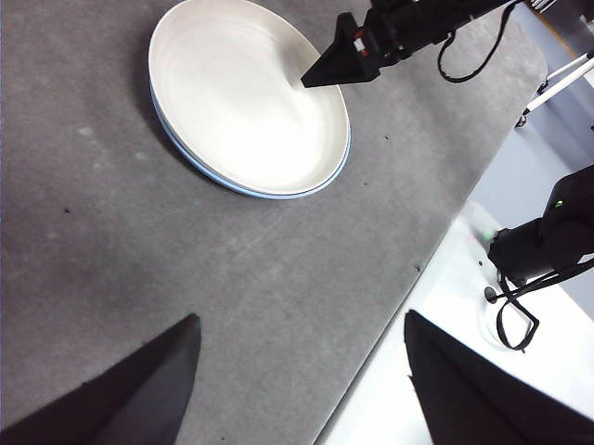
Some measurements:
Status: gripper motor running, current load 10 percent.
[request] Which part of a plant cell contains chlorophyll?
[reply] The chloroplasts
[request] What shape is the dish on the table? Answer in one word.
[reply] Oval
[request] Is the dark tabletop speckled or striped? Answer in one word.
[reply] Speckled
[request] Looking at this photo, what's the depth of the white plate at x=242, y=93? I need it in inches. A rough figure will do. Use a full sentence.
[reply] Relative to the camera, the white plate at x=242, y=93 sits at a depth of 17 inches.
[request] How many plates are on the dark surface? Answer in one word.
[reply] One
[request] So how far away from us is the spot at x=192, y=347 in this picture? I need it in inches. A rough figure will do. Tell me briefly.
[reply] The spot at x=192, y=347 sits 4 inches from the camera.
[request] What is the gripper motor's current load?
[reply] 10 percent
